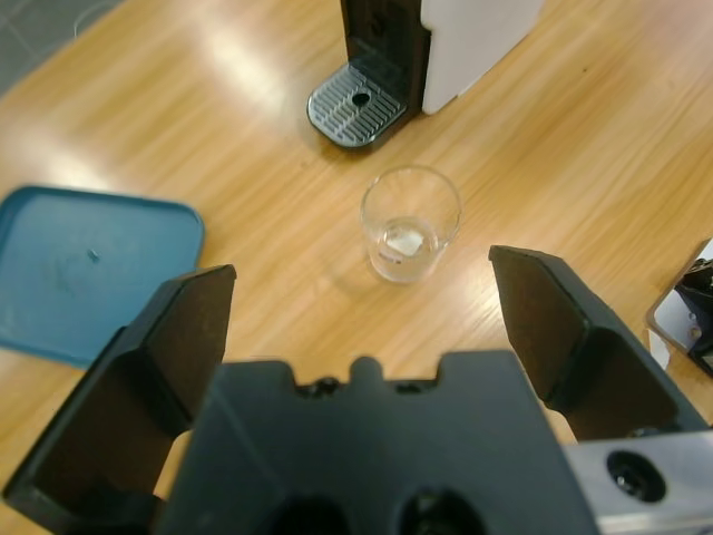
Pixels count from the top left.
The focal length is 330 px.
distance camera the spot at column 586, row 392
Options: 7.9cm | 13.0cm
7.9cm
Let me know the depth of the spot at column 687, row 132.
Options: 11.5cm | 32.5cm | 6.9cm | 19.3cm
32.5cm
Give the range difference of the spot at column 120, row 363 relative to the spot at column 179, row 506.
Options: 0.4cm | 0.8cm | 3.0cm | 1.6cm
3.0cm
In this image, is the spot at column 343, row 341 over 14cm away from the camera?
Options: No | Yes
Yes
